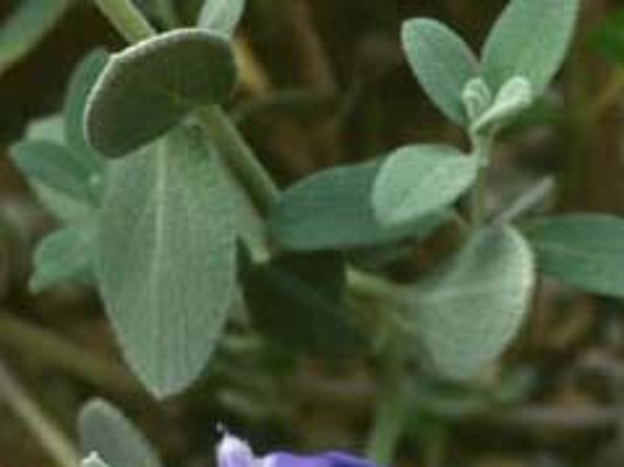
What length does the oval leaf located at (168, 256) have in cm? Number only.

3.1

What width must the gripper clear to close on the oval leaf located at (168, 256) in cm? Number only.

1.6

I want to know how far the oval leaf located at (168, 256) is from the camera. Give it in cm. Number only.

45.2

